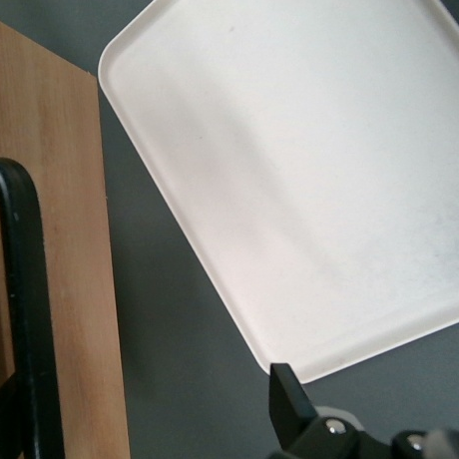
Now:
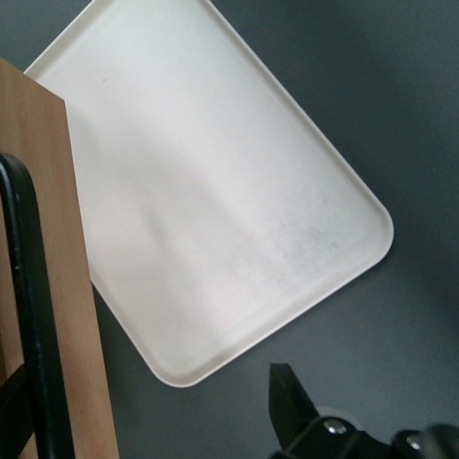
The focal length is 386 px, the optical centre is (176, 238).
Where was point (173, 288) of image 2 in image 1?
[291, 276]
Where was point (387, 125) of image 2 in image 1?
out of view
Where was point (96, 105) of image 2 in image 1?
[220, 59]
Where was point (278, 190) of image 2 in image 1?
[440, 176]
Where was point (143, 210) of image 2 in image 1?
[265, 185]
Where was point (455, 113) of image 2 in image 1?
out of view
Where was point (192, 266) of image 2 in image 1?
[317, 255]
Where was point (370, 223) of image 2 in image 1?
out of view
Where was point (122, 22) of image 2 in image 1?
out of view
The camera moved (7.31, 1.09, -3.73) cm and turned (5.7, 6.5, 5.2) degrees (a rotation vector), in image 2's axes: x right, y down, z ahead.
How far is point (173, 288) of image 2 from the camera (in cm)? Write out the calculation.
Same point in image 1: (291, 276)
Lens distortion: small
With the camera's turn undone = (291, 276) rotated by (-5.7, -6.5, -5.2) degrees = (251, 305)
Disparity in x = 251 - 173 = 78 px
Pixels from centre = 251 - 176 = 75 px
Depth = (focal length × move right - pixels from centre × move ahead) / disparity = (386 × 7.31 - 75 × (-3.73)) / 78 = (2821.66 - (-279.75)) / 78 = 3101.41 / 78 = 39.8 cm
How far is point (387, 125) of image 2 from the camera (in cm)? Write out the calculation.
Same point in image 1: out of view, so can't triangulate
Depth by eye ≈ 33.9 cm
